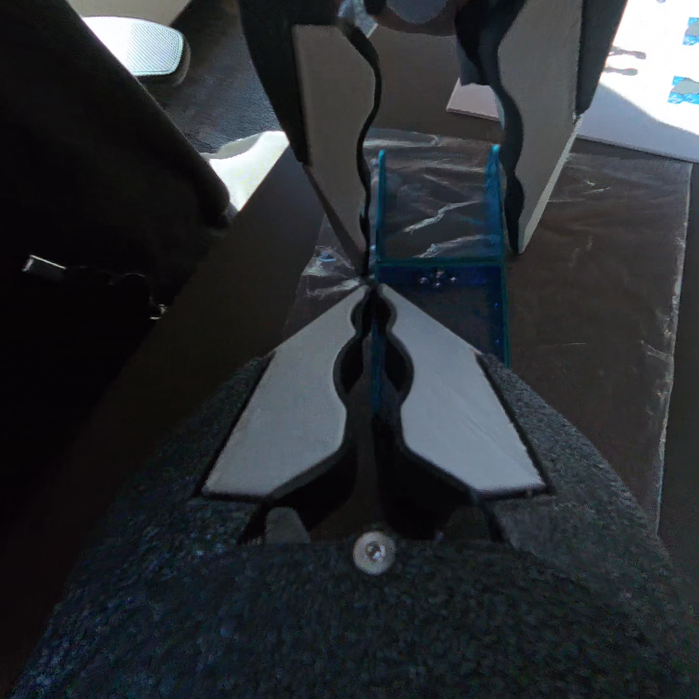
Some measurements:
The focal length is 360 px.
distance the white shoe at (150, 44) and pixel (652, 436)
60.3 cm.
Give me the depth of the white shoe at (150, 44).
41.7 cm.
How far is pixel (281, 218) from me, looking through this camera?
20.2 cm.
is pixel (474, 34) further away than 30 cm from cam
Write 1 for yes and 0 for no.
0
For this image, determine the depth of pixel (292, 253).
19.6 cm.
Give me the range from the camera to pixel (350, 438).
7.6 cm.
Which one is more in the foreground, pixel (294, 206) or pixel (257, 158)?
Pixel (294, 206).
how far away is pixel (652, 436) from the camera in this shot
14.5 cm.
